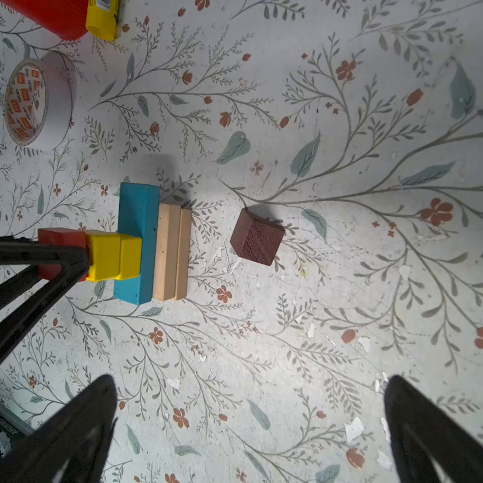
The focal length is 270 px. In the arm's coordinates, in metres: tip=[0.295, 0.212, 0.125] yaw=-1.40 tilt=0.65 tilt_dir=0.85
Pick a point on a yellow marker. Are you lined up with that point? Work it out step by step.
Yellow marker: pixel (102, 17)
Going straight down, the gripper lands at: (316, 312)
Error right in the picture ~ -0.193 m
Error up in the picture ~ 0.250 m
Picture right, in the arm's axes = (cos(yaw), sin(yaw)) = (cos(-1.40), sin(-1.40)) = (0.170, -0.985)
Picture up, in the arm's axes = (-sin(yaw), cos(yaw)) = (0.985, 0.170)
Move = error right * picture right + error up * picture up = -0.193 * (0.170, -0.985) + 0.250 * (0.985, 0.170) = (0.213, 0.233) m
Goal = tip + move = (0.295, 0.212) + (0.213, 0.233) = (0.508, 0.445) m
Distance to move = sqrt(0.213**2 + 0.233**2) = 0.316 m
Lined up (within 0.02 m)? 0.316 >= 0.02, so no
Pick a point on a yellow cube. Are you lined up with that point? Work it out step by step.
Yellow cube: pixel (114, 254)
Going straight down, the gripper lands at: (316, 312)
Error right in the picture ~ -0.125 m
Error up in the picture ~ 0.042 m
Picture right, in the arm's axes = (cos(yaw), sin(yaw)) = (cos(-1.40), sin(-1.40)) = (0.170, -0.985)
Picture up, in the arm's axes = (-sin(yaw), cos(yaw)) = (0.985, 0.170)
Move = error right * picture right + error up * picture up = -0.125 * (0.170, -0.985) + 0.042 * (0.985, 0.170) = (0.020, 0.130) m
Goal = tip + move = (0.295, 0.212) + (0.020, 0.130) = (0.315, 0.342) m
Distance to move = sqrt(0.020**2 + 0.130**2) = 0.132 m
Lined up (within 0.02 m)? 0.132 >= 0.02, so no
